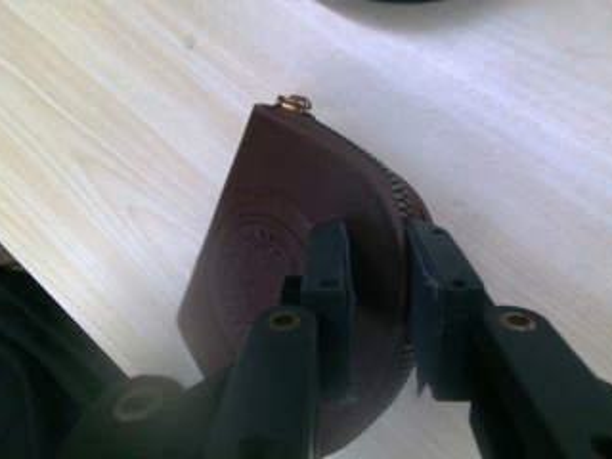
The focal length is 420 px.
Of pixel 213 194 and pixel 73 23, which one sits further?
pixel 73 23

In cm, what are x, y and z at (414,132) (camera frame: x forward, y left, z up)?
(15.5, -4.1, 3.7)

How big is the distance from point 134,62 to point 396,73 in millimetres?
124

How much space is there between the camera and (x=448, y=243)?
9.1 cm

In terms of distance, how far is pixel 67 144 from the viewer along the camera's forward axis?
0.22 meters

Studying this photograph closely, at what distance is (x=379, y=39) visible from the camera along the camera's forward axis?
6.19 inches

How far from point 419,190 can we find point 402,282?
6.8cm

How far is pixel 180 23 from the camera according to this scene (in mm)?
189

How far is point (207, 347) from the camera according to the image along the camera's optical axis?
169 mm

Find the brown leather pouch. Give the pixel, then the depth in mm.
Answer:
[264,240], 142 mm

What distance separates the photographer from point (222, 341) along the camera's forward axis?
164 millimetres

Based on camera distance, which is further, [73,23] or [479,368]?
[73,23]

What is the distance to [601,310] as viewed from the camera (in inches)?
5.38

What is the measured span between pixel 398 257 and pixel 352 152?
0.04 metres

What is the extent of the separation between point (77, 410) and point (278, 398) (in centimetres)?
27.5

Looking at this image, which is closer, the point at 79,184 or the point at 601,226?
the point at 601,226

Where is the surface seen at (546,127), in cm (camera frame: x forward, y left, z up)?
(13.8, -8.4, 3.6)

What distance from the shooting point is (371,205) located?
4.20 inches
